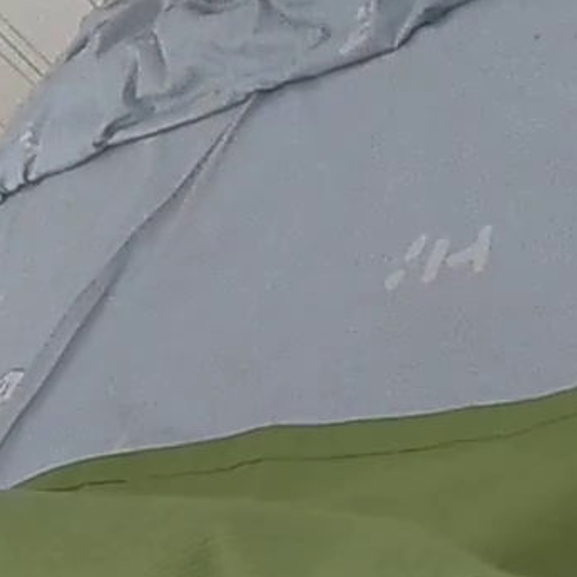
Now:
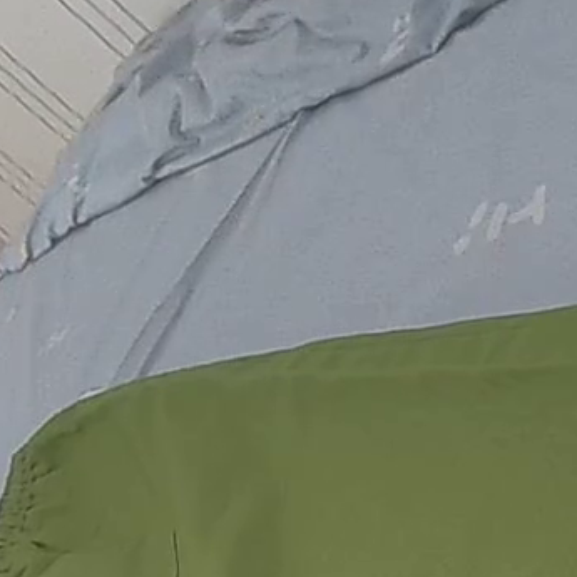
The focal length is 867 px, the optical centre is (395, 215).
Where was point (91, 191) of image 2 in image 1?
[42, 149]
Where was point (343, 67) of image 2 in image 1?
[302, 51]
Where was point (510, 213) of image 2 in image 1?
[451, 253]
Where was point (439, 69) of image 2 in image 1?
[398, 68]
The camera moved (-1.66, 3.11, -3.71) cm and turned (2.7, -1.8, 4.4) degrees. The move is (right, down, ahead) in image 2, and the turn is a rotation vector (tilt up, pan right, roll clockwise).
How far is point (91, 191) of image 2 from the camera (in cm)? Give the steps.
Match in image 1: (42, 149)
Lens distortion: too large to triangulate
Depth by eye ≈ 106.0 cm
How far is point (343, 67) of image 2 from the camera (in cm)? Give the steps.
Match in image 1: (302, 51)
Lens distortion: small
Corrected for the turn = (302, 51) rotated by (-2.7, 1.8, -4.4) degrees = (319, 100)
Disparity in y = 100 - 67 = 33 px
Pixels from centre = 100 - 215 = -115 px
Depth = (focal length × move down - pixels from centre × move ahead) / disparity = (867 × 3.11 - (-115) × (-3.71)) / 33 = (2696.37 - 426.65) / 33 = 2269.72 / 33 = 68.8 cm
